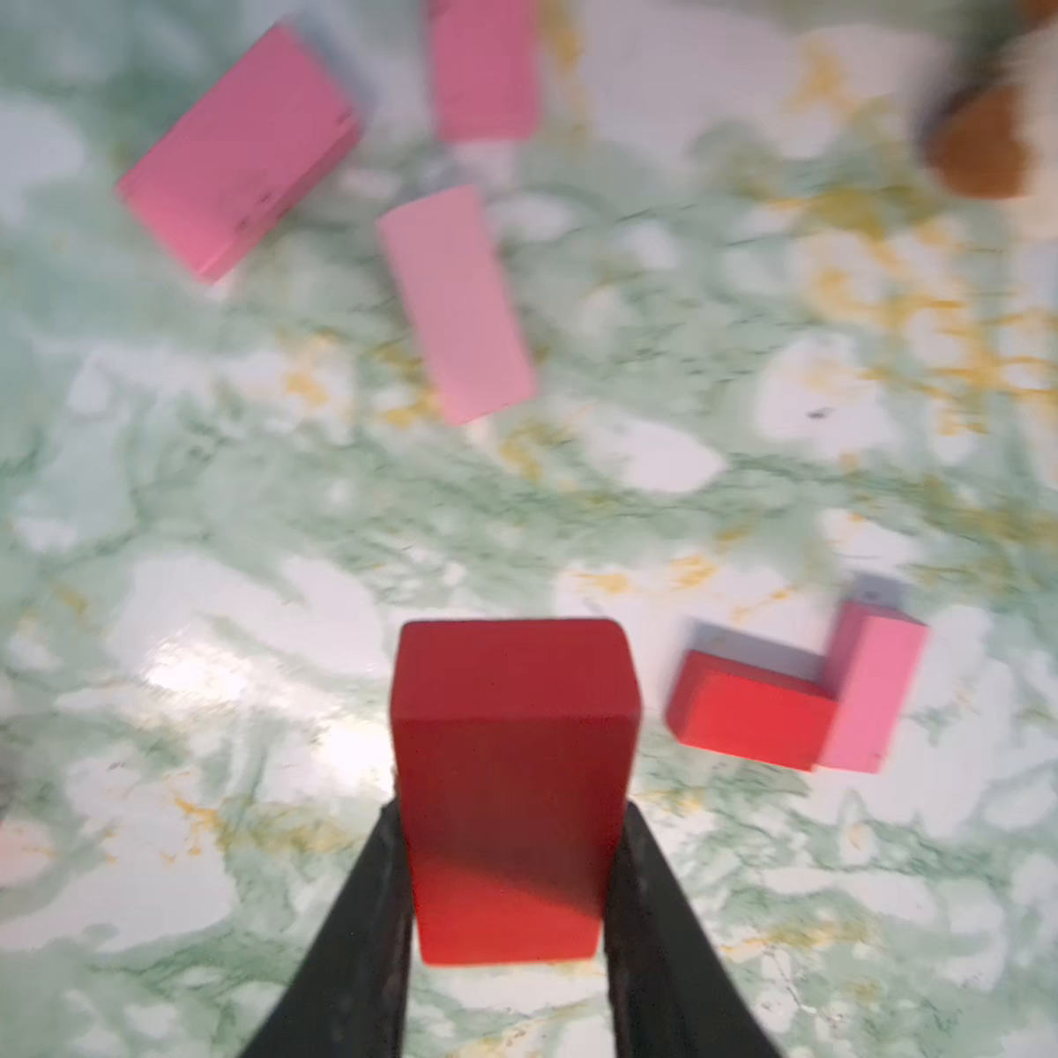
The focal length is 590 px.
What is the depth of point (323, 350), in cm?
18.1
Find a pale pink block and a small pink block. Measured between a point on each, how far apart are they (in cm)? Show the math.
Pale pink block: pixel (875, 651), depth ≈ 23.3 cm
Small pink block: pixel (434, 233), depth ≈ 16.6 cm
Gap across the image ≈ 20.9 cm
Depth gap = 23.3 - 16.6 = 6.7 cm
Total distance = √(gap across the image² + depth gap²) = √(20.9² + 6.7²) = 21.9 cm
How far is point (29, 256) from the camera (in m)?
0.162
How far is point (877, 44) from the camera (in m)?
0.197
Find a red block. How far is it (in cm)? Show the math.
Location: (516, 707)
Edge pixels: (399, 793), (626, 790)
Size in the image = √((626 - 399)² + (793 - 790)²) = 227 px
Physical size ≈ 3.0 cm
Depth = focal length × physical size / size in the image = 590 × 3.0 / 227 = 7.8 cm
